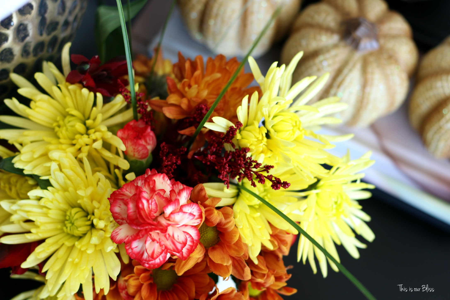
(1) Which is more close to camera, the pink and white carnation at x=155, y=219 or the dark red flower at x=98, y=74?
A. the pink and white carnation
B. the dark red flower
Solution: A
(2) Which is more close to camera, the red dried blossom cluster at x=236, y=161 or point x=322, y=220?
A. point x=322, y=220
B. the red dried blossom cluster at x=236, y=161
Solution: B
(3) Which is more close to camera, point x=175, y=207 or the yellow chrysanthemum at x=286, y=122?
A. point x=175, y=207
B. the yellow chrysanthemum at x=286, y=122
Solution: A
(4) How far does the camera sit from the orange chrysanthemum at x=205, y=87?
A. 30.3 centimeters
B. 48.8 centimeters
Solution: A
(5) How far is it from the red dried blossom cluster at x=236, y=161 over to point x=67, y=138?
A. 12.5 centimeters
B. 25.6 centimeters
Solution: A
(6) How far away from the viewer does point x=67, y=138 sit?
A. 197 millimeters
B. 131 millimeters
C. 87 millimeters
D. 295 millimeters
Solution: D
